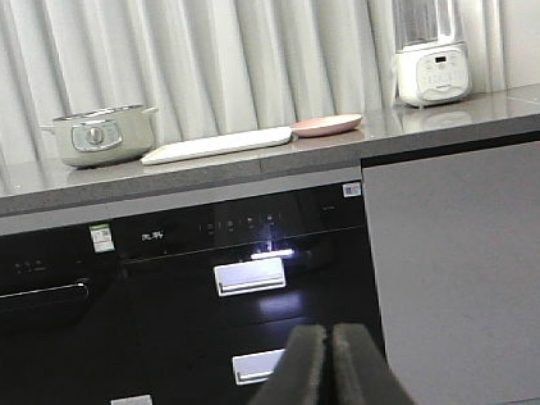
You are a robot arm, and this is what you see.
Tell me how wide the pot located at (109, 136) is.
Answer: 0.133 m
